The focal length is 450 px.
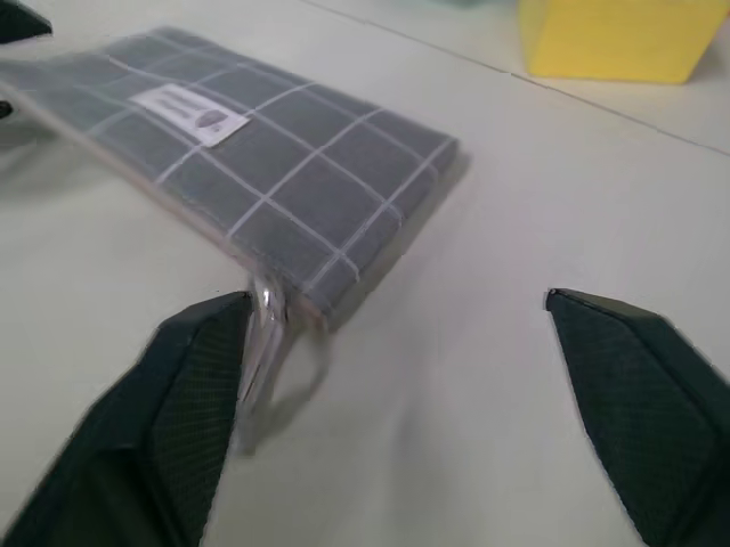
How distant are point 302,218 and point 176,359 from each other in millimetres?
131

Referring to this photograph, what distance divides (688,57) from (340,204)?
251 mm

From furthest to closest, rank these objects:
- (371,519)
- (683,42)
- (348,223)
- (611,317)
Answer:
(683,42) → (348,223) → (371,519) → (611,317)

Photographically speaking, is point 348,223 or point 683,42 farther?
point 683,42

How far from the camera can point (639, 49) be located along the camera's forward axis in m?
0.28

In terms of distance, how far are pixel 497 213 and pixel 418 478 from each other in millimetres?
132

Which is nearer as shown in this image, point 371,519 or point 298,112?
point 371,519

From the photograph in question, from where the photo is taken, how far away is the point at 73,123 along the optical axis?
221 mm

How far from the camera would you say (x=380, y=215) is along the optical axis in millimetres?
197

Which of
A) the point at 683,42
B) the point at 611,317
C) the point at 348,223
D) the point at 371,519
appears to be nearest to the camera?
the point at 611,317

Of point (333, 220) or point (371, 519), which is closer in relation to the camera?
point (371, 519)

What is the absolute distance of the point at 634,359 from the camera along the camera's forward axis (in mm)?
70

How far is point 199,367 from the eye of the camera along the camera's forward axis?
70 mm

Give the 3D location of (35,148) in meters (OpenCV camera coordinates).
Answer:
(-0.187, -0.073, 0.258)

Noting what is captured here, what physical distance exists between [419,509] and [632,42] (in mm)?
294

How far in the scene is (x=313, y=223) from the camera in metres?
0.19

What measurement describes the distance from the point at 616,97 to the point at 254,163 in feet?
0.77

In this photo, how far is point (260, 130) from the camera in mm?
227

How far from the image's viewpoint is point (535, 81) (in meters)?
0.30

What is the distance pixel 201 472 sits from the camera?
0.07 m

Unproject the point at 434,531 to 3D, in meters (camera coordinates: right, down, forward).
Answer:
(0.022, 0.077, 0.133)

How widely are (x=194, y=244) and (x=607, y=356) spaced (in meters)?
0.18

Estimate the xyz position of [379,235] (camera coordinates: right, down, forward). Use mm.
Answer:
(9, -16, 191)
